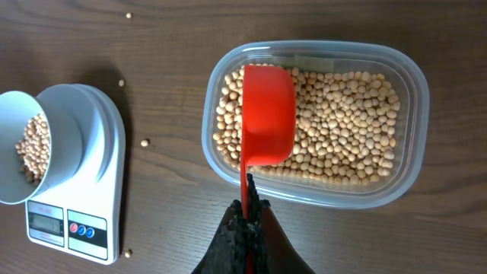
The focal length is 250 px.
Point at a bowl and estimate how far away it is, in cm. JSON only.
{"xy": [20, 106], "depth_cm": 28.4}
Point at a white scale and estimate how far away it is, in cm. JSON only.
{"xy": [73, 211], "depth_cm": 31.3}
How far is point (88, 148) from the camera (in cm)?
28.6
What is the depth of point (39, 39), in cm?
37.3
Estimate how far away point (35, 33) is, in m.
0.376
